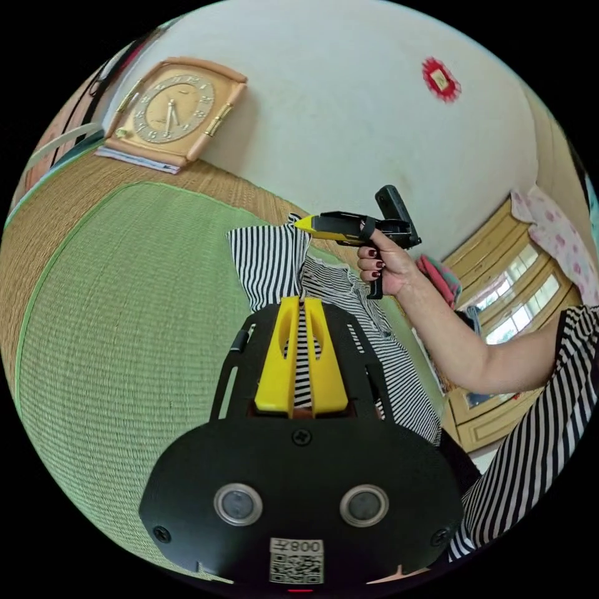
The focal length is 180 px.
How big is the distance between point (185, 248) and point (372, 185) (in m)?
0.730

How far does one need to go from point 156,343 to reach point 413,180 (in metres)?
1.004

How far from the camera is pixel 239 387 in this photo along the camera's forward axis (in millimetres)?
66

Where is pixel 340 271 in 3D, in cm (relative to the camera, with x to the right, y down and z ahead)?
(10.5, -9.6, 49.2)

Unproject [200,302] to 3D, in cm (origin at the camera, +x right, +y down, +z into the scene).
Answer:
(-12.2, -0.3, 18.7)

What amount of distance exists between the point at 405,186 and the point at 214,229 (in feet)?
2.711

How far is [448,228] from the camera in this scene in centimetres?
92.6

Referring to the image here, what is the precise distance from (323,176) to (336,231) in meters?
0.484

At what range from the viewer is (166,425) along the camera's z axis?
0.325ft

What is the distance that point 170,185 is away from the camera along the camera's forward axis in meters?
0.243

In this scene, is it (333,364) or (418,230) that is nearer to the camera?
(333,364)

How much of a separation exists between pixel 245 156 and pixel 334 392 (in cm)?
64.2

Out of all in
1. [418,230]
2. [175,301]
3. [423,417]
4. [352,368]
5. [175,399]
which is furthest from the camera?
[418,230]

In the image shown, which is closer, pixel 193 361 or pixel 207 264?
pixel 193 361

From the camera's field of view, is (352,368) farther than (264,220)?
No

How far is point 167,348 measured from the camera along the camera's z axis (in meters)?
0.137

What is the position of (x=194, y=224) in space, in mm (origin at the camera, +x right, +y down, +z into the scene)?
(-182, -133, 240)

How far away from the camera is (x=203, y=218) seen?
26.1 centimetres

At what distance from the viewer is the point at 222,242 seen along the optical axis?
0.262 meters

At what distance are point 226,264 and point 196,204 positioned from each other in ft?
0.525

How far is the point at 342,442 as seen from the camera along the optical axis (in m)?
0.045

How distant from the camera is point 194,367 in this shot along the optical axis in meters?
0.146

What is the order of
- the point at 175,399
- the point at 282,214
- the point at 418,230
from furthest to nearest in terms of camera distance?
1. the point at 418,230
2. the point at 282,214
3. the point at 175,399
